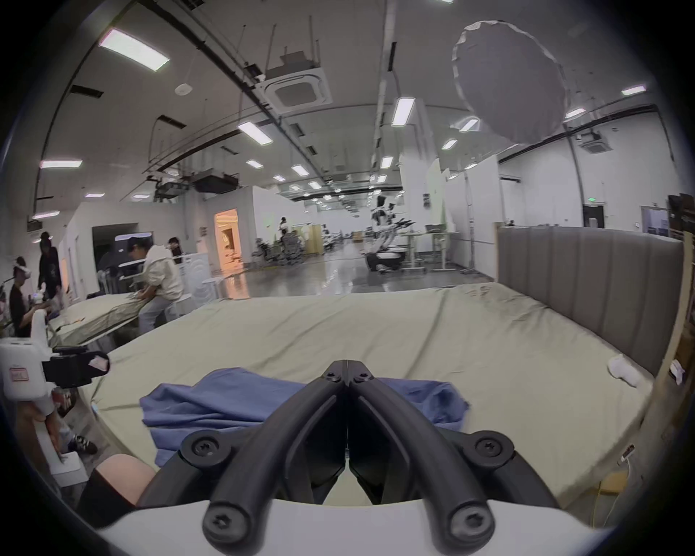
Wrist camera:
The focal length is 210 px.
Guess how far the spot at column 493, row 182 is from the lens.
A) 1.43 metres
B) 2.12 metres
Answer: B)
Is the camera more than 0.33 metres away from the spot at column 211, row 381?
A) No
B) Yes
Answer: B)
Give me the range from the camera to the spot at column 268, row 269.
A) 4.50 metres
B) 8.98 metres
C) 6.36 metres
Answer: C)
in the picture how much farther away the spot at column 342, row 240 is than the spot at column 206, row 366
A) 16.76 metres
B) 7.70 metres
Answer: B)
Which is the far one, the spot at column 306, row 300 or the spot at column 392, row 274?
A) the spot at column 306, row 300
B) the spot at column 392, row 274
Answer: B)
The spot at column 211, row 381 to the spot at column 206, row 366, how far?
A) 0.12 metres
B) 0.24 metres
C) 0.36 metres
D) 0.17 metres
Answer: A)
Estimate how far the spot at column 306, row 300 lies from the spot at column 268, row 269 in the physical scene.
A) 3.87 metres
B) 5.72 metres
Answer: B)
